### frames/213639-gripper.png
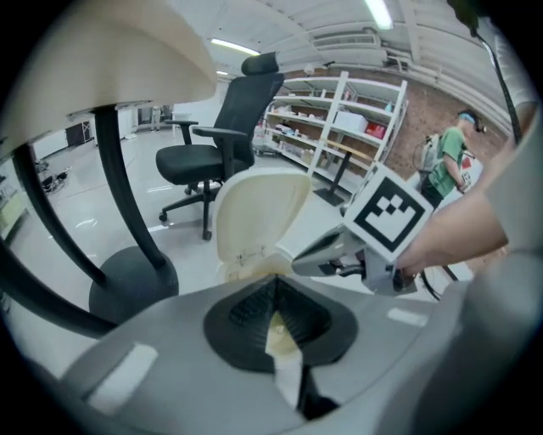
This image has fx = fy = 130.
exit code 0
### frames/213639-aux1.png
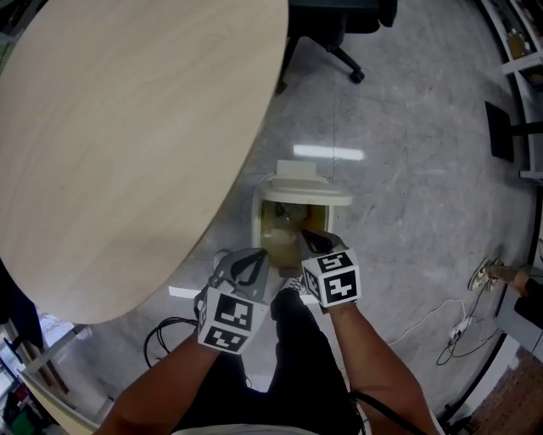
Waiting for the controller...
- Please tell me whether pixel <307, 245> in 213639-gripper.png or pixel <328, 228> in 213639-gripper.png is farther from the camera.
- Pixel <328, 228> in 213639-gripper.png
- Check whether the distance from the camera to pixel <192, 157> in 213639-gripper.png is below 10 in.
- Nope
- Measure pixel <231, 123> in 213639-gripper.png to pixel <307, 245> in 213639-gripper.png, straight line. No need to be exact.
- 38 in
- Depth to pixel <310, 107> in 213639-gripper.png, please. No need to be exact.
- 91 in
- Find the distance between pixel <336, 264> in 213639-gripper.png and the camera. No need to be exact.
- 6 in
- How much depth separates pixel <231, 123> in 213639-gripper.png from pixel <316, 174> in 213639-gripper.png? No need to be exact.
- 67 in
